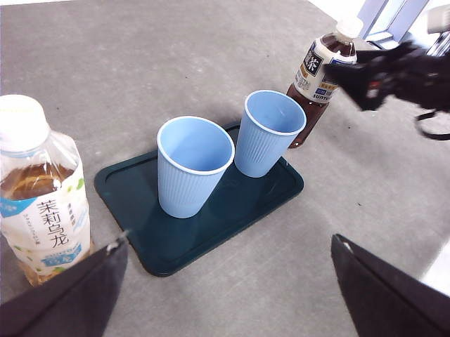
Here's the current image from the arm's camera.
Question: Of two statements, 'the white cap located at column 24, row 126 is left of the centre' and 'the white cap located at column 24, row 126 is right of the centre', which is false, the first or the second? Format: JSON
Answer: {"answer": "the second"}

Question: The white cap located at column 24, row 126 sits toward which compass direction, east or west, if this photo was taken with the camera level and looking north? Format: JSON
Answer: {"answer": "west"}

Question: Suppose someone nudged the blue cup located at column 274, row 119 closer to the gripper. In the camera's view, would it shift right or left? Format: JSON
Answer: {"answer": "left"}

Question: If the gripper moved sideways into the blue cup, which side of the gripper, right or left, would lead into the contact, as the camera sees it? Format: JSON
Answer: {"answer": "right"}

